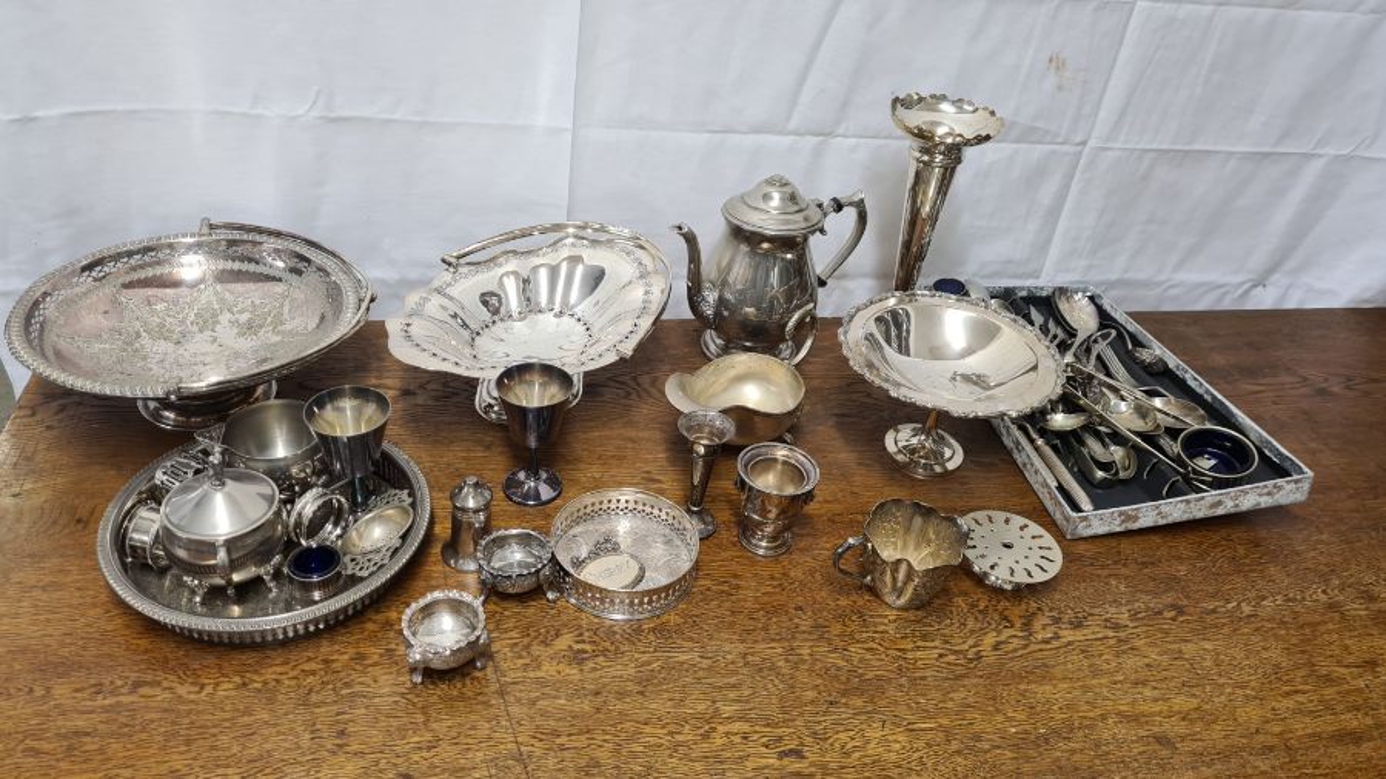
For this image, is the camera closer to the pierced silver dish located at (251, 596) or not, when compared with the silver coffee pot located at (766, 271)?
yes
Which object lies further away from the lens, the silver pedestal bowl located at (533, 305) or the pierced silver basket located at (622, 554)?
the silver pedestal bowl
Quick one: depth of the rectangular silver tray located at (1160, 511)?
approximately 1.26 m
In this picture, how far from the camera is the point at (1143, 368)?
approximately 1.48 m
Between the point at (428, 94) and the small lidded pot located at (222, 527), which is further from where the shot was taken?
the point at (428, 94)
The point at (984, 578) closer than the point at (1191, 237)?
yes
